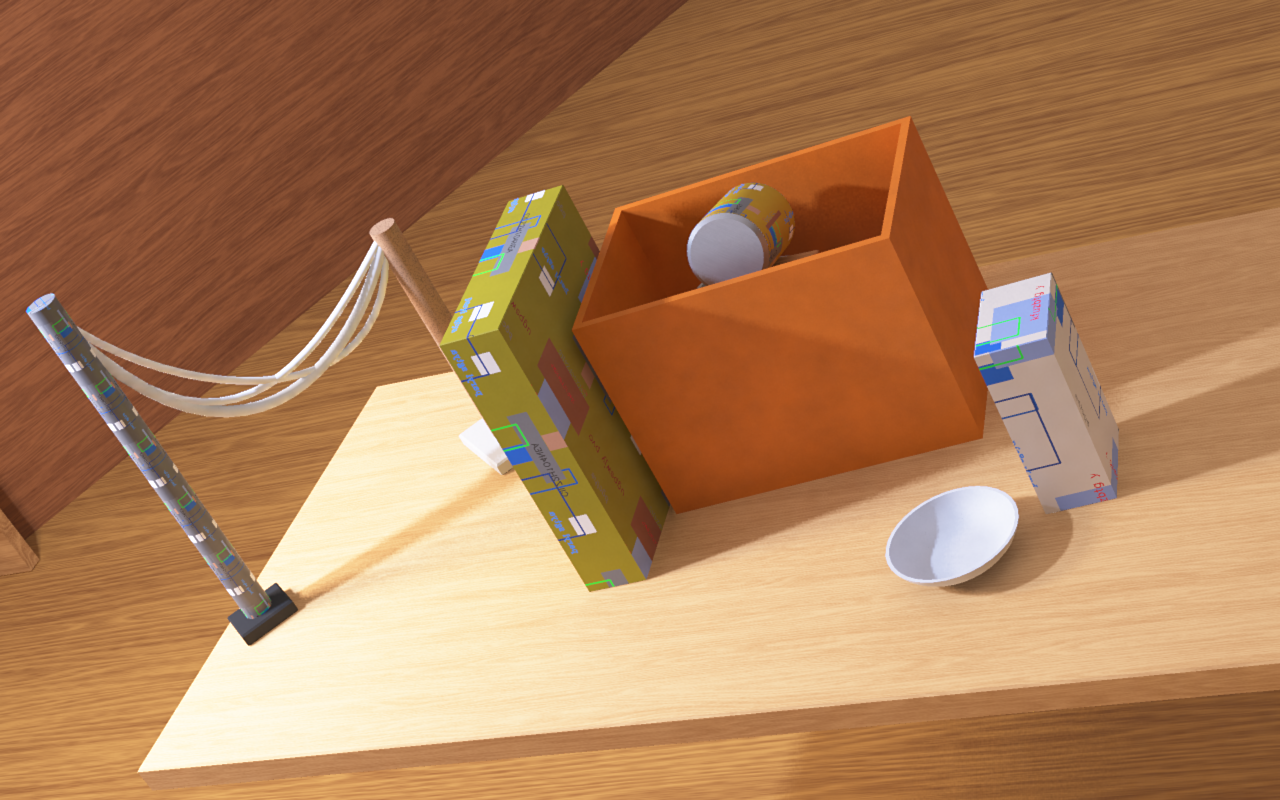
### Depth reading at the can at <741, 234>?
1.93m

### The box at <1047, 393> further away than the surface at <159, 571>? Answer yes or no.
no

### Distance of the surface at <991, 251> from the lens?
3.49m

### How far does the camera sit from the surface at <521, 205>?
2.03m

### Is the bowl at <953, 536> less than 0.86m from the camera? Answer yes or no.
no

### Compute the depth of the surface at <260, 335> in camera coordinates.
4.42m

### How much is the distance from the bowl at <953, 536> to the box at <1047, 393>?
0.17m

